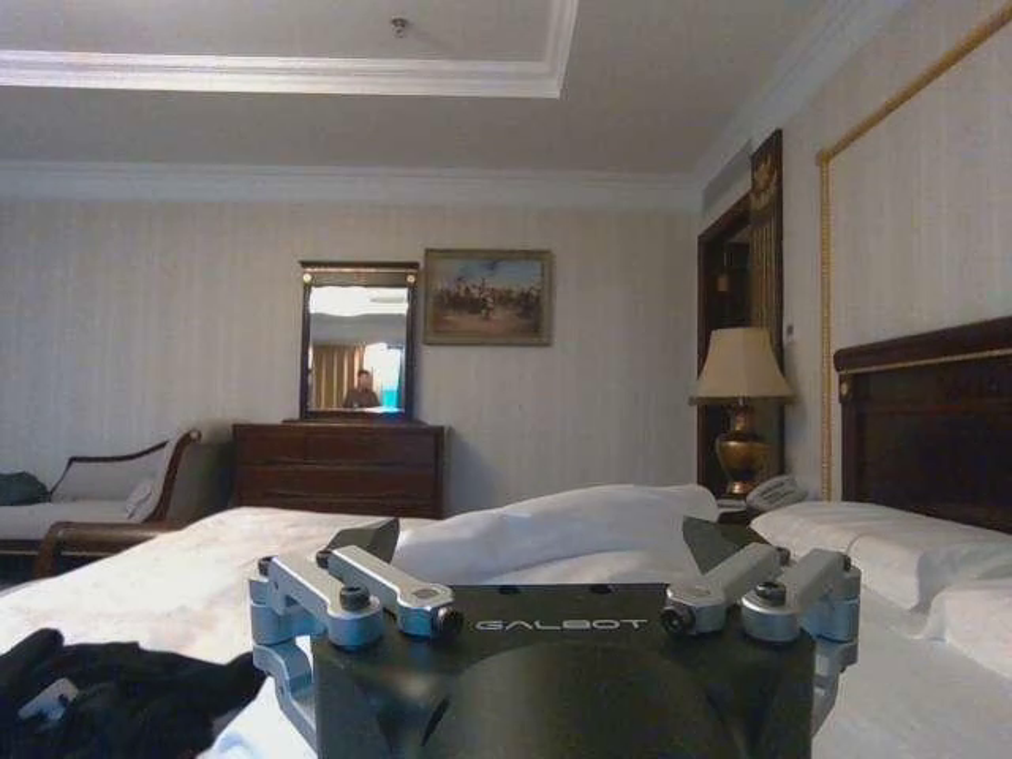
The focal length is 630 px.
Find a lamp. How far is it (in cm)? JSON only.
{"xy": [739, 372], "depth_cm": 247.1}
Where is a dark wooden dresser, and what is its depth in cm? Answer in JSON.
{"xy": [359, 467], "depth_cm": 332.3}
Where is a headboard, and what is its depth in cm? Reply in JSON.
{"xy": [925, 399], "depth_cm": 173.5}
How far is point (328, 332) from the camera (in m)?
3.797
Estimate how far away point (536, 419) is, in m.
3.832
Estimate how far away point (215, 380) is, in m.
3.797
